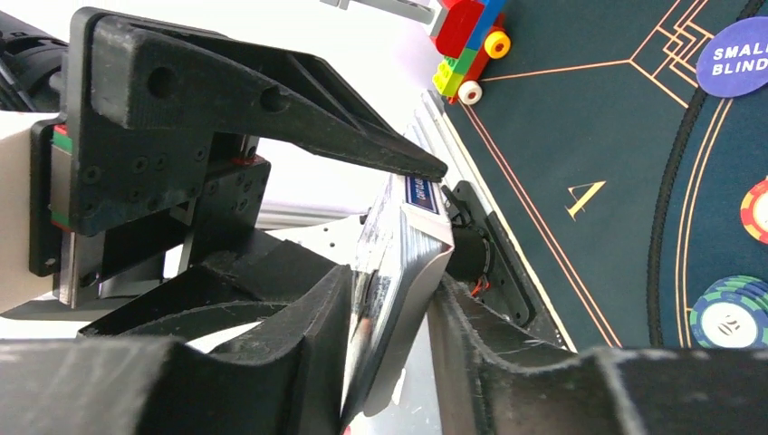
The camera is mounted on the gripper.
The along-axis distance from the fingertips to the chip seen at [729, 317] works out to 3.3 centimetres.
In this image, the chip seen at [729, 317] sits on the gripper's right.
